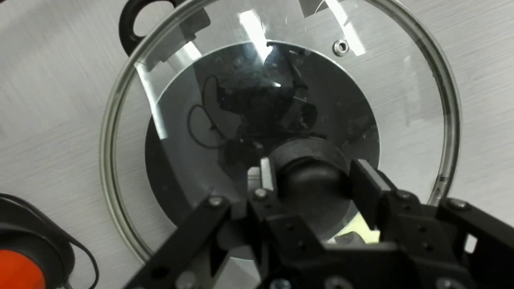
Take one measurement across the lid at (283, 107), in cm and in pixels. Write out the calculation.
Physical size ≈ 24.6 cm
Endpoints: (101, 143), (451, 75)
Size in pixels = √((451 − 101)² + (143 − 75)²) = 357 px
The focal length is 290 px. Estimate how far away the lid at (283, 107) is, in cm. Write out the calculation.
Depth = focal length × physical size ÷ size in pixels = 290 × 24.6 ÷ 357 = 20.0 cm
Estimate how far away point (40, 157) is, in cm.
40.9
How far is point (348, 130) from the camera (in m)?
0.209
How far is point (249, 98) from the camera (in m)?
0.200
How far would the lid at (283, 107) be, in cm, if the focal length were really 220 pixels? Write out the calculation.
Depth = focal length × physical size ÷ size in pixels = 220 × 24.6 ÷ 357 = 15.2 cm
